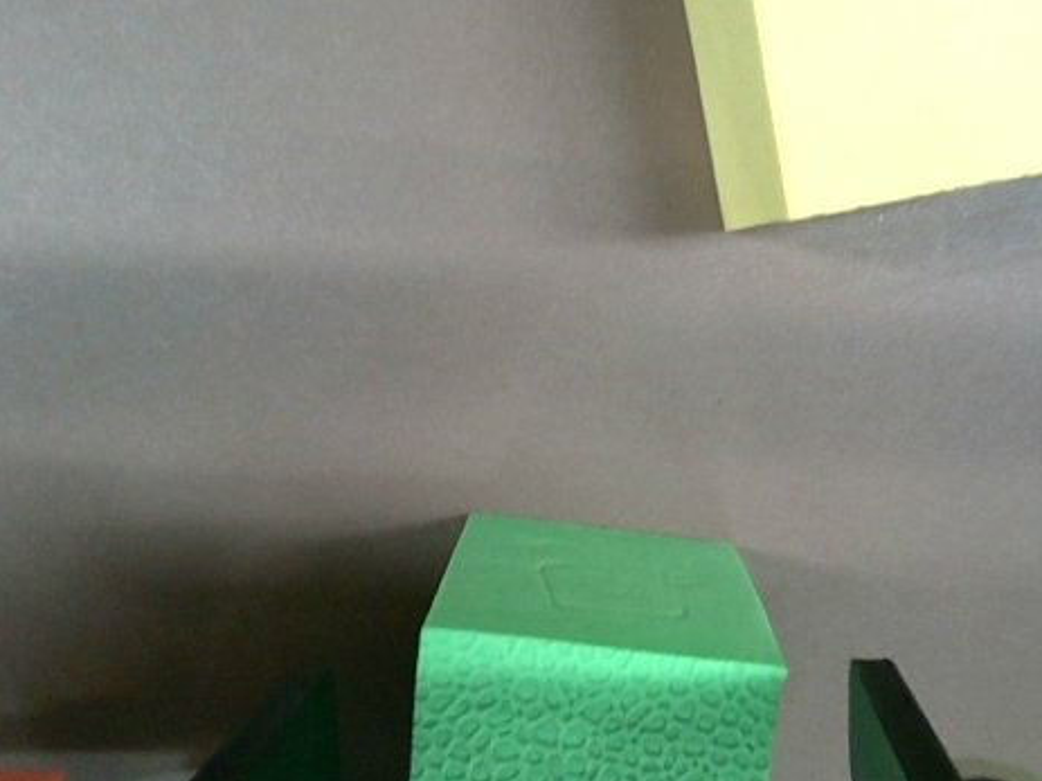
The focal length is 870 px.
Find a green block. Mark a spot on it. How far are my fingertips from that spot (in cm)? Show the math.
Where the fingertips would meet: pixel (593, 678), depth ≈ 16.4 cm
Green block: pixel (604, 671), depth ≈ 13.5 cm
Forward = object depth - fingertip depth = 13.5 - 16.4 = -2.9 cm
Right of the fingertips ≈ 0.4 cm
Down from the fingertips ≈ -1.2 cm
Total distance = sqrt(forward^2 + right^2 + down^2) = sqrt((-2.9)^2 + 0.4^2 + (-1.2)^2) = 3.2 cm
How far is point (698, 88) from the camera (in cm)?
18.5
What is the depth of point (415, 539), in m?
0.193
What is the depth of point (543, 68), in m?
0.183
